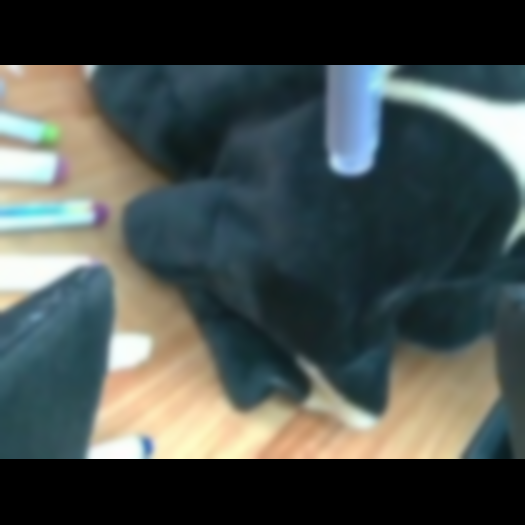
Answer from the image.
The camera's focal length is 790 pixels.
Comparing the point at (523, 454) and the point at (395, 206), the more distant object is the point at (395, 206).
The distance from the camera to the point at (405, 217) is 11in.
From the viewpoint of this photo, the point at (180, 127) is 14in away.
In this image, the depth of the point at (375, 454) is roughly 14in.
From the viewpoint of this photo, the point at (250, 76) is 13in away.
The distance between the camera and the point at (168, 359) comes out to 13in.
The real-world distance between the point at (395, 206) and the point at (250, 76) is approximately 4in.
